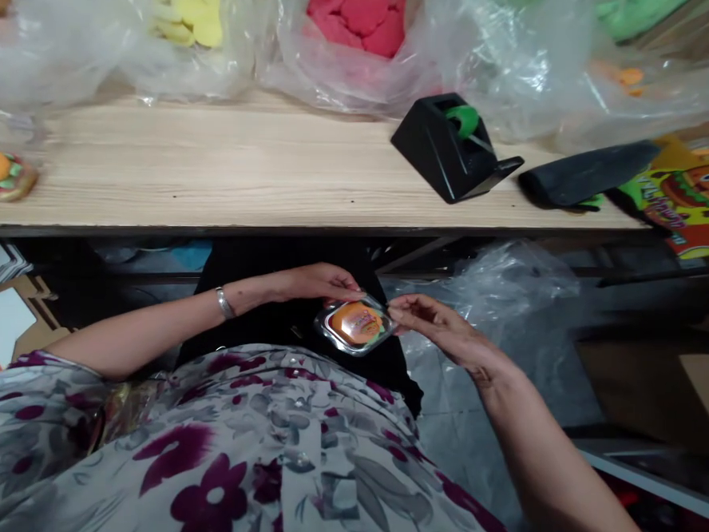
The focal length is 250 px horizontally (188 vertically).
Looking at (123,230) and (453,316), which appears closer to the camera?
(123,230)

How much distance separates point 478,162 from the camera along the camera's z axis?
0.313 meters

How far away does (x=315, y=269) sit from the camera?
0.296 m

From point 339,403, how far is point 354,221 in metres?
0.252

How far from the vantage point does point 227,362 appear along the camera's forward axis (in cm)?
27.3

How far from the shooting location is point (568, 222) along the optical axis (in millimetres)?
394

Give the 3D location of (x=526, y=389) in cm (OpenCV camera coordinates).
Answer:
(16.6, 16.5, 28.9)

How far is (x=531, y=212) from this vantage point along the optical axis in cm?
38.5

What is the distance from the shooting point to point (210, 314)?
0.237m

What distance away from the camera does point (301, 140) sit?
1.073 ft

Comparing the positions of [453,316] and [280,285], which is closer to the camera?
[280,285]

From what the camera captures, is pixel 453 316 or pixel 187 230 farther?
pixel 453 316

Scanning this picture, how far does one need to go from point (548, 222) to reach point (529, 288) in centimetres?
78.7

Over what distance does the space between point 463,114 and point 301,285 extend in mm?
297

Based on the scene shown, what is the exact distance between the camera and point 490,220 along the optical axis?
359 millimetres

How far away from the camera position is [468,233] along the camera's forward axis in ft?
1.291

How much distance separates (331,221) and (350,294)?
0.121m

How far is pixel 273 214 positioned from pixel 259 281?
0.103 m

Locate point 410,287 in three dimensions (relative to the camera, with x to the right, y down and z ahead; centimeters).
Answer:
(17.2, 9.7, 88.2)

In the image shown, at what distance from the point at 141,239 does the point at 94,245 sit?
0.433 ft

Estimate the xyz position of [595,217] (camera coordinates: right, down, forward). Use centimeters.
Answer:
(30.8, -8.5, 40.9)

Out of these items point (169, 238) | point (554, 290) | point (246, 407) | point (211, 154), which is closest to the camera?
point (246, 407)

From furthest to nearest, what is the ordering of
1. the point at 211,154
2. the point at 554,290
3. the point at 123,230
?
the point at 554,290, the point at 211,154, the point at 123,230
